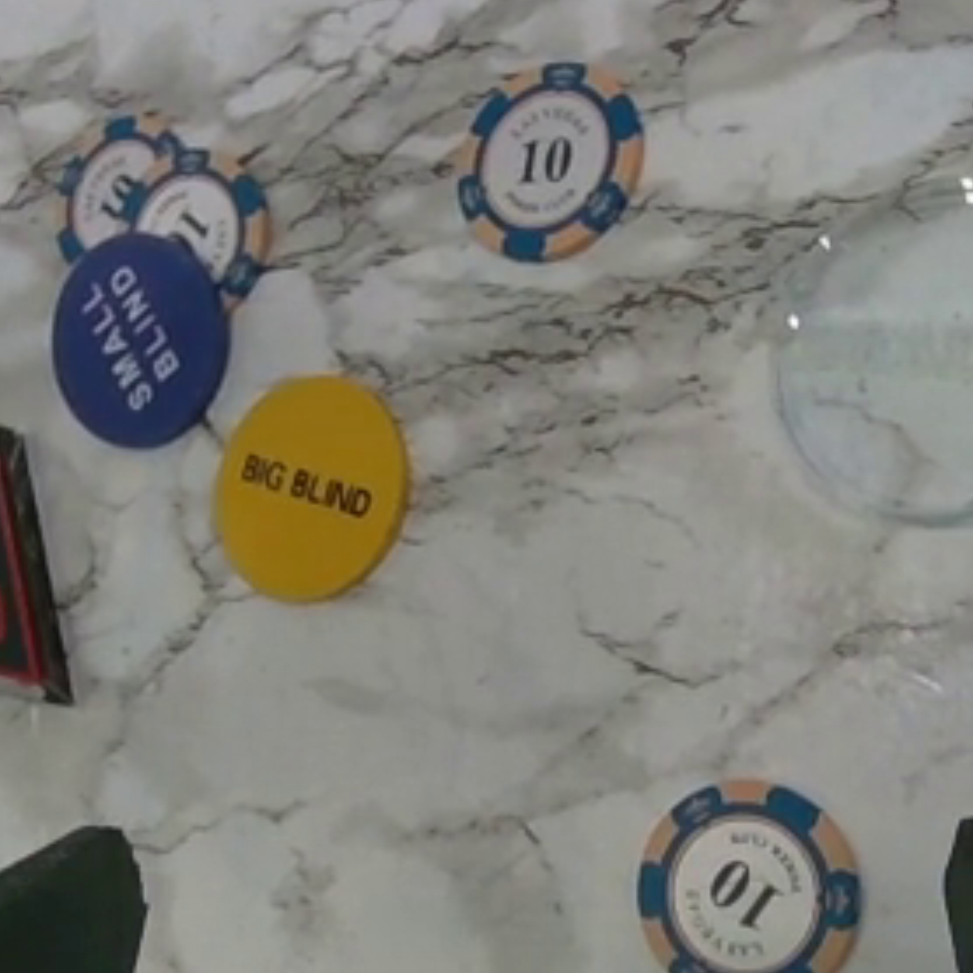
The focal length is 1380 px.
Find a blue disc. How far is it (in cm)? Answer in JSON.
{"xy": [141, 330], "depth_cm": 30.6}
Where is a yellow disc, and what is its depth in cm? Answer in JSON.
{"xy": [313, 495], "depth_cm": 28.6}
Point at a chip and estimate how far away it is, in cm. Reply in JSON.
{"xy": [747, 883], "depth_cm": 24.0}
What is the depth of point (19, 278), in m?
0.34
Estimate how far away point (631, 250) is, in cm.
26.3
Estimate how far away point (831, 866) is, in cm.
23.4
